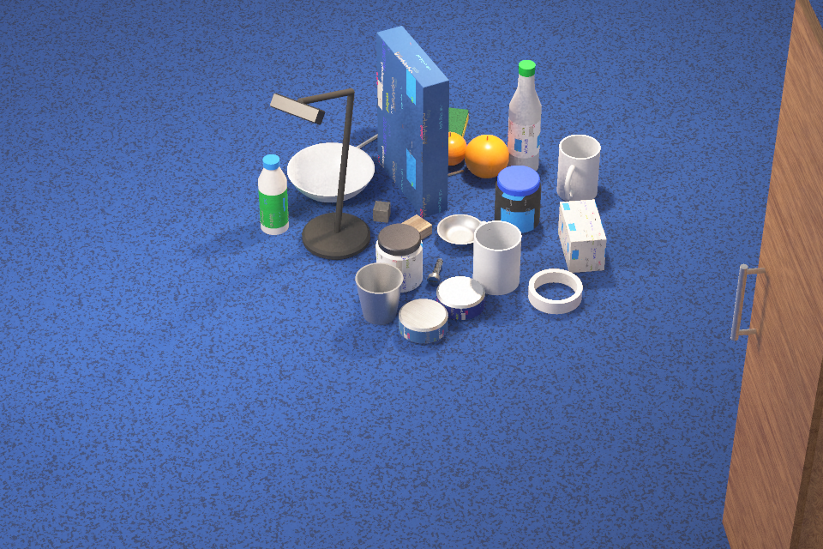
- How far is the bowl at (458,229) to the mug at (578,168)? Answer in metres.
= 0.25
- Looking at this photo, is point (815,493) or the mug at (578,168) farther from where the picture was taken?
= mug at (578,168)
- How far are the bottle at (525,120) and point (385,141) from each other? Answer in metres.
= 0.27
